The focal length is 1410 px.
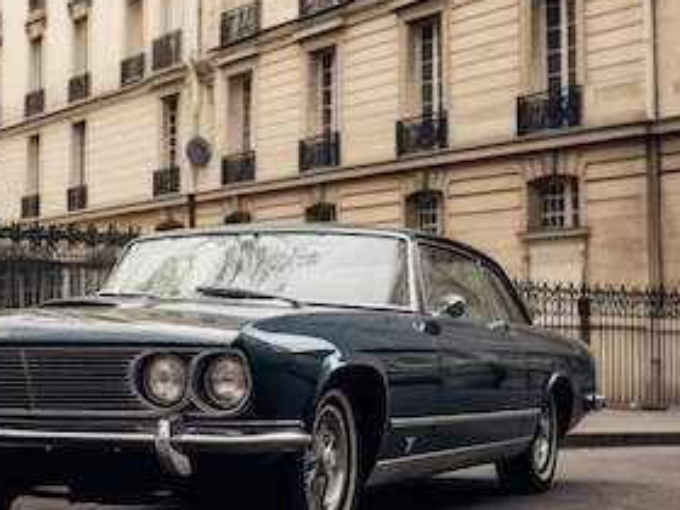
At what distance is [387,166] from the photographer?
28.8m

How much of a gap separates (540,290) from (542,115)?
5.24 m

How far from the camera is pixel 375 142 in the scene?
29590mm

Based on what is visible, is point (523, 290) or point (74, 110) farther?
point (74, 110)

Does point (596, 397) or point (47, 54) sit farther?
point (47, 54)

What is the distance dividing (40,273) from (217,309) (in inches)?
472

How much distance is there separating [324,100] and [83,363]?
2654cm

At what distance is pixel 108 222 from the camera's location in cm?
3924

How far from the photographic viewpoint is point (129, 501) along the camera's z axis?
19.0 ft

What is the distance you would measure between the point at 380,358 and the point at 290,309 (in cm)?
54

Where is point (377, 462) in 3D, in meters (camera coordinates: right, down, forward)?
(0.17, 0.96, 6.55)

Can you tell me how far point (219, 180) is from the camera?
112 feet

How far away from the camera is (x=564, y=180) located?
25.6 metres

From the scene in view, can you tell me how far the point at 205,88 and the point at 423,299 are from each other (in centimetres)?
2846

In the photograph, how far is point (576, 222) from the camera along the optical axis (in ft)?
83.6

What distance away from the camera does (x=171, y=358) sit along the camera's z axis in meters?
5.54

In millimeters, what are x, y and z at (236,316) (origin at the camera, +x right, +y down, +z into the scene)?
(-435, 261, 5938)

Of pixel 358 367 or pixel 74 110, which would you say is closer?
pixel 358 367

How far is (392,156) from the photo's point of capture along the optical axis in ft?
94.8

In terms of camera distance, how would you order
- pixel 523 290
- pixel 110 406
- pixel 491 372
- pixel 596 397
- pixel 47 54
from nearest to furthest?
pixel 110 406
pixel 491 372
pixel 596 397
pixel 523 290
pixel 47 54

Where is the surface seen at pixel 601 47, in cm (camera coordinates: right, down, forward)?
(443, -354, 2466)

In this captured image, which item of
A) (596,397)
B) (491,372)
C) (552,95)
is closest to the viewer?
(491,372)

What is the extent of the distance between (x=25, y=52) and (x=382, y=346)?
1557 inches
